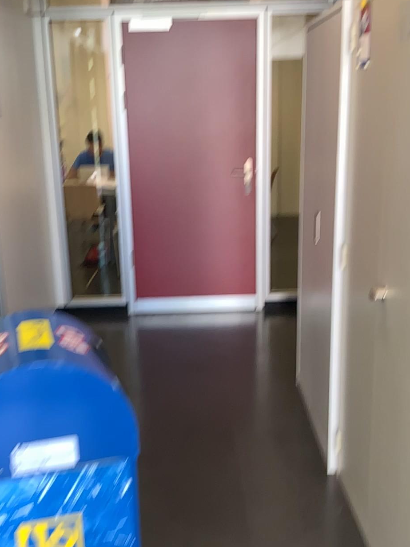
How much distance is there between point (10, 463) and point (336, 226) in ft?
5.57

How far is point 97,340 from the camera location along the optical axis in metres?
4.80

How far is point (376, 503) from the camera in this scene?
2212mm

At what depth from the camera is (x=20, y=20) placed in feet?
13.8

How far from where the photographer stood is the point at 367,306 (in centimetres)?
245

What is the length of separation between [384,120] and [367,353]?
2.59 feet

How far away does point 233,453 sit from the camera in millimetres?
3275

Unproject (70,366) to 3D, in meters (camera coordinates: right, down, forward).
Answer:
(-0.27, 0.19, 1.40)

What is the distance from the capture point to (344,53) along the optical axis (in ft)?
8.38

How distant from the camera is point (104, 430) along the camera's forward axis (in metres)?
1.40

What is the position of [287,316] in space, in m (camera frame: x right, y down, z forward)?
(0.47, 0.25, 4.03)

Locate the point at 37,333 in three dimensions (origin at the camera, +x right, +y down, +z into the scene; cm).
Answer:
(-36, 13, 152)

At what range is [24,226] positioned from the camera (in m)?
4.13

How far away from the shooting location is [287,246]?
4432 millimetres

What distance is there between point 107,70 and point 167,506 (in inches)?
92.0
